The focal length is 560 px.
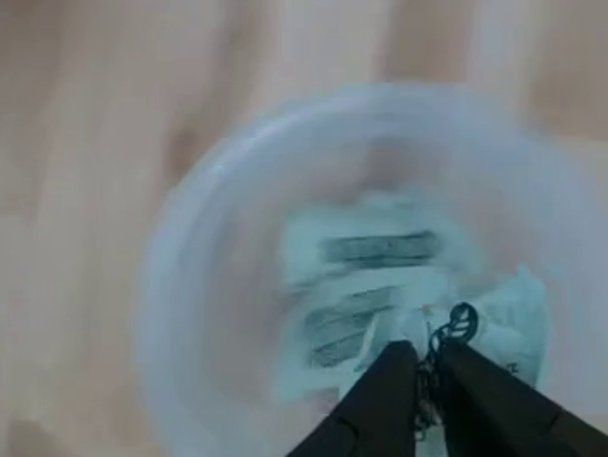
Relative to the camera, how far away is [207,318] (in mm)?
180

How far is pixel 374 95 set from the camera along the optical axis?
180 millimetres

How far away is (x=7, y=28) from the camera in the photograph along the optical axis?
0.607 ft

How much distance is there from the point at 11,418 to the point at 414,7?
184 mm

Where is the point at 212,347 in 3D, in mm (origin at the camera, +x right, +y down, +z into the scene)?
(-28, 38, 180)

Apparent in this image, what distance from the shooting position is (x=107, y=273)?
0.603 ft

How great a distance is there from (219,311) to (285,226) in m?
0.034

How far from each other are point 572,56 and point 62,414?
202 millimetres

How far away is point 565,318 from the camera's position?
178 mm

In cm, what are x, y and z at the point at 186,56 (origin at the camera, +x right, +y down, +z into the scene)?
(-3.6, -5.3, 18.3)

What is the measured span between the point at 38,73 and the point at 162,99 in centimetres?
3.8

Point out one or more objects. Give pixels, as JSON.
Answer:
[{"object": "crumpled white sachet", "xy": [502, 314]}]

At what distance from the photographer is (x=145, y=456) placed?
0.602ft

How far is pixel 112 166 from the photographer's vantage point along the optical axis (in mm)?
184

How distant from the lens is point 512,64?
17.8 centimetres
